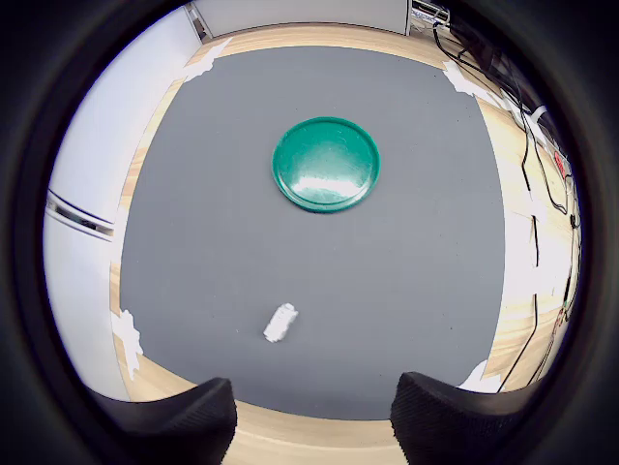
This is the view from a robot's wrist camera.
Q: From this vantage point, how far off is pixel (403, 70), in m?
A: Approximately 0.229 meters.
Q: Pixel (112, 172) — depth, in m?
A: Approximately 0.212 meters.
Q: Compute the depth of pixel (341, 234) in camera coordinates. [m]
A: Approximately 0.204 meters.
